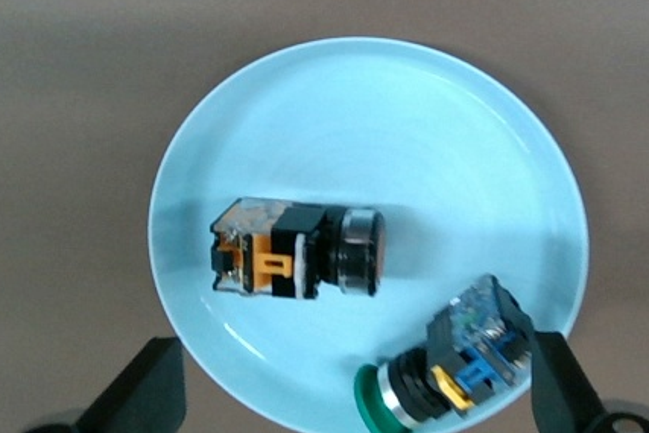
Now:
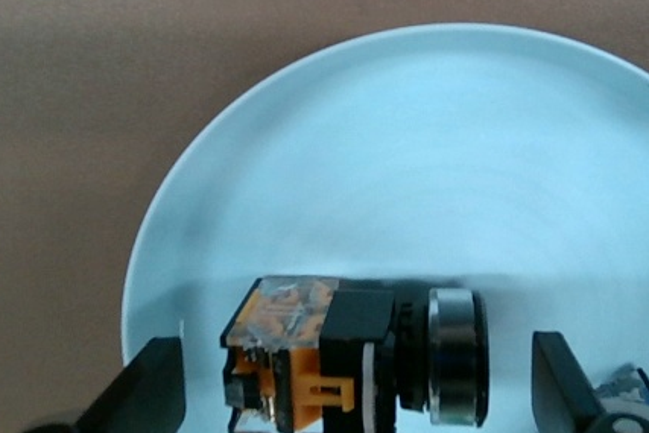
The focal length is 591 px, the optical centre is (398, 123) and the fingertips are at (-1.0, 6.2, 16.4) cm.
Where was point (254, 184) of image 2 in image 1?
[238, 136]
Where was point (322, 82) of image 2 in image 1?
[284, 70]
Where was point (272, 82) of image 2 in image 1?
[251, 68]
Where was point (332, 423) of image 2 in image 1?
[277, 285]
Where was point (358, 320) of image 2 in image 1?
[297, 221]
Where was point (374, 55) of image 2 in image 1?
[320, 54]
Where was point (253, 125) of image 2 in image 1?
[237, 97]
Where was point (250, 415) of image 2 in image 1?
[226, 278]
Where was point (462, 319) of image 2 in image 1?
[364, 228]
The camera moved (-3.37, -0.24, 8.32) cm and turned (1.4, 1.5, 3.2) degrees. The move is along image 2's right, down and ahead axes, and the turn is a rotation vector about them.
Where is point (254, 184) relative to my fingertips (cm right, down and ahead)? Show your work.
In image 1: (238, 136)
Lens distortion: small
Corrected for the turn = (238, 136) rotated by (-1.4, -1.5, -3.2) degrees = (222, 160)
Parallax in x = 222 - 254 = -32 px
Pixels from centre = 222 - 398 = -176 px
Depth = (focal length * move right - pixels from centre * move ahead) / parallax = (591 * (-3.37) - (-176) * 8.32) / (-32) = (-1991.67 - (-1464.32)) / (-32) = -527.35 / (-32) = 16.5 cm
Right of the camera = (x - centre x) * depth / focal length = (254 - 398) * 16.5 / 591 = -4.0 cm
Down from the camera = (y - centre y) * depth / focal length = (184 - 123) * 16.5 / 591 = 1.7 cm
From the fingertips = (right, down, depth) - fingertips = (-4.0, 1.7, 16.5) - (-1.0, 6.2, 16.4) = (-3.0, -4.5, 0.1) cm
Between the fingers? no
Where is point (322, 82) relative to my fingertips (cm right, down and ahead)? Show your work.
In image 1: (284, 70)
Lens distortion: small
Corrected for the turn = (284, 70) rotated by (-1.4, -1.5, -3.2) degrees = (266, 91)
Parallax in x = 266 - 322 = -56 px
Pixels from centre = 266 - 398 = -132 px
Depth = (focal length * move right - pixels from centre * move ahead) / parallax = (591 * (-3.37) - (-132) * 8.32) / (-56) = (-1991.67 - (-1098.24)) / (-56) = -893.43 / (-56) = 16.0 cm
Right of the camera = (x - centre x) * depth / focal length = (322 - 398) * 16.0 / 591 = -2.1 cm
Down from the camera = (y - centre y) * depth / focal length = (82 - 123) * 16.0 / 591 = -1.1 cm
From the fingertips = (right, down, depth) - fingertips = (-2.1, -1.1, 16.0) - (-1.0, 6.2, 16.4) = (-1.1, -7.3, -0.4) cm
Between the fingers? no
